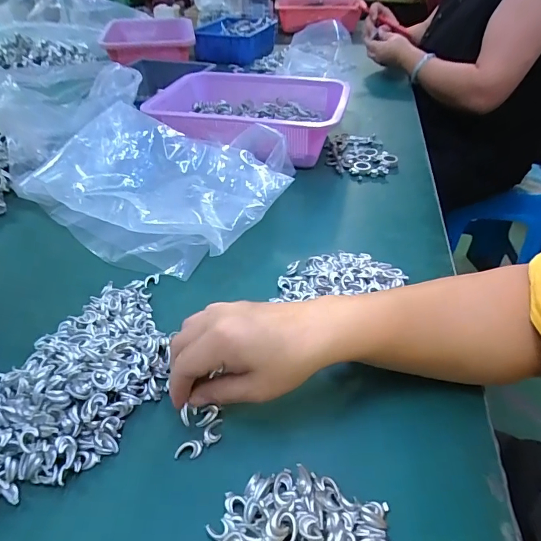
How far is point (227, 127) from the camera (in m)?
0.618
